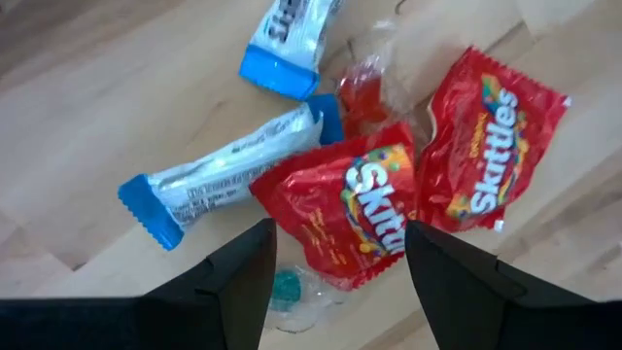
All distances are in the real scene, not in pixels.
### Say how far pixel (356, 80) is from pixel (425, 143). Use a full sentence.
The segment joining pixel (356, 80) and pixel (425, 143) has a length of 41 mm.

### Find the depth of the blue-ended white bar at (286, 44). Use a full sentence.
Along the camera's viewing axis, the blue-ended white bar at (286, 44) is 113 mm out.

